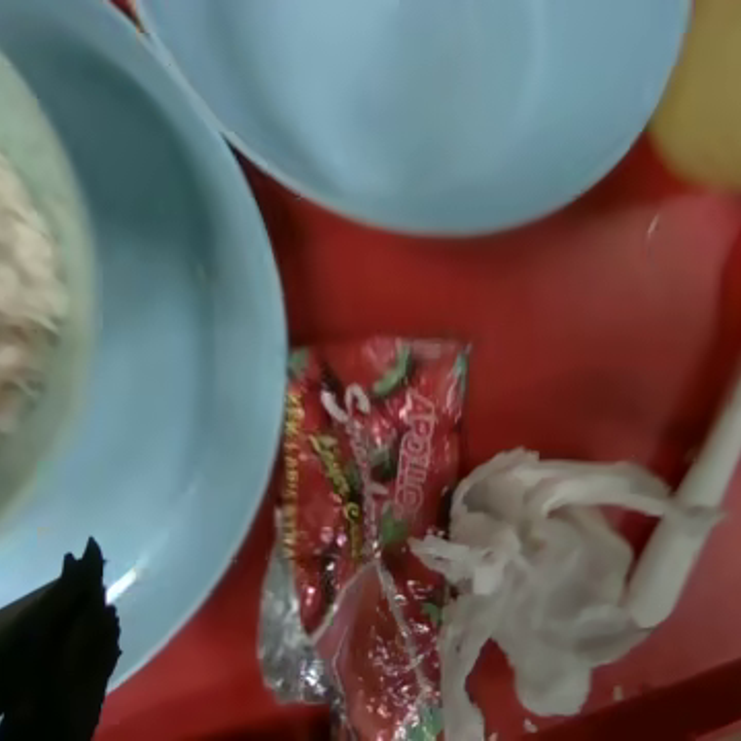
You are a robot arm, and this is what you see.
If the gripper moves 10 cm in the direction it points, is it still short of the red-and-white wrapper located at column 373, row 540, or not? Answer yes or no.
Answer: No
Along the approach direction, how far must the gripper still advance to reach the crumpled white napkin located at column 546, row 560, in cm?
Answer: 8.4 cm in the pointing direction.
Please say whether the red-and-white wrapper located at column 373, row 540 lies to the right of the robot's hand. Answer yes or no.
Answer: No
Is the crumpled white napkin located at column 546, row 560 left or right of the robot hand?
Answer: right
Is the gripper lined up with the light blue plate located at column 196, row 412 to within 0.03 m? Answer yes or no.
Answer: No
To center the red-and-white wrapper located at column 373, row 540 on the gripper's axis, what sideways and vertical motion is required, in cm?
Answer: To center the red-and-white wrapper located at column 373, row 540 on the tool axis, the gripper moves 1.6 cm to the left and 4.9 cm down.
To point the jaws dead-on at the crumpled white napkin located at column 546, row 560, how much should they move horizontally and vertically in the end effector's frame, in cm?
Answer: You'd move 3.5 cm to the right and 6.6 cm down.
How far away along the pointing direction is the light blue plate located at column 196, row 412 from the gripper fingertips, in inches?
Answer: That'd be 3.0 in.
